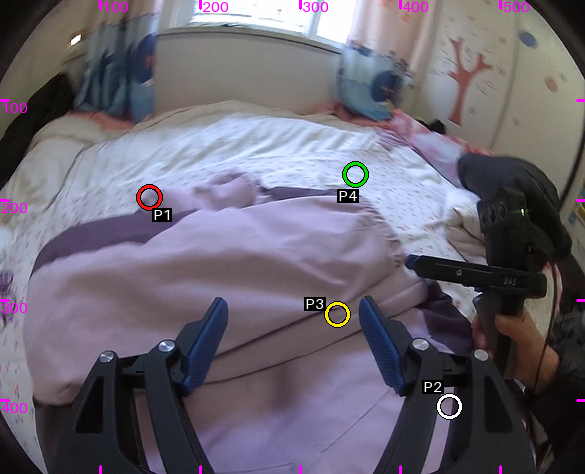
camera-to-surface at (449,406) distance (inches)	5.4
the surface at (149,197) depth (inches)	11.3
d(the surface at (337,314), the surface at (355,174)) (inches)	19.3
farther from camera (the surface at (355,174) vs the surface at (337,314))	surface at (355,174)
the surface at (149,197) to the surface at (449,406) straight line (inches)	18.0
